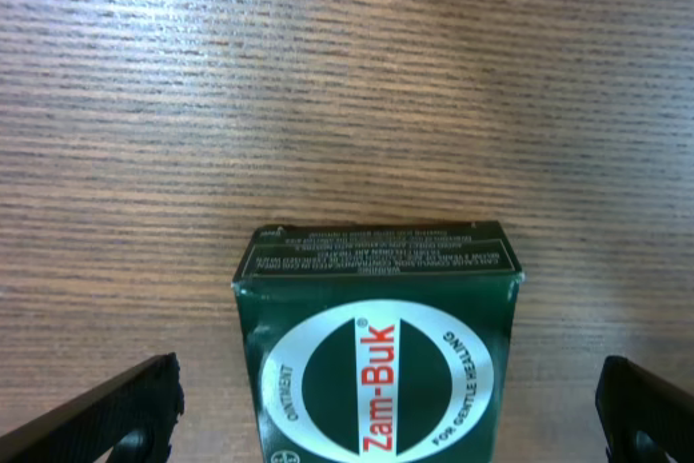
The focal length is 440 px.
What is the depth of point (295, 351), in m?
0.098
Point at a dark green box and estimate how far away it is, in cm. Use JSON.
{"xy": [378, 303], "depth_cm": 9.4}
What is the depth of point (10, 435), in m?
0.062
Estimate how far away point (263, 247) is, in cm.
10.4
